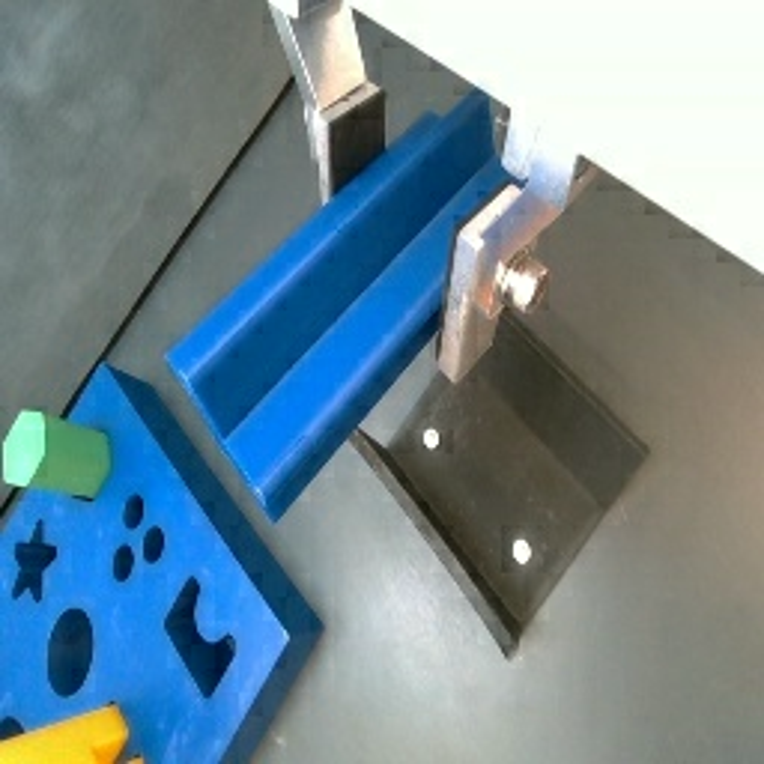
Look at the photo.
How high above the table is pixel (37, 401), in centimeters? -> Relative to the table, the height of pixel (37, 401) is 2.2 centimetres.
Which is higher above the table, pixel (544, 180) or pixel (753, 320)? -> Of pixel (544, 180) and pixel (753, 320), pixel (544, 180) is higher.
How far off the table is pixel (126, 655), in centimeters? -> Measured up from the table, pixel (126, 655) is at 4.9 centimetres.
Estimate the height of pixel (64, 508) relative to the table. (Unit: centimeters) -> Measured up from the table, pixel (64, 508) is at 4.9 centimetres.
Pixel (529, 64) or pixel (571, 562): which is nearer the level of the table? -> The one that's lower is pixel (571, 562).
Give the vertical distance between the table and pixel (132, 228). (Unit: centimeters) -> Measured up from the table, pixel (132, 228) is at 3.2 centimetres.
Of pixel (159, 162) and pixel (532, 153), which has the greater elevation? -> The one that's higher is pixel (532, 153).
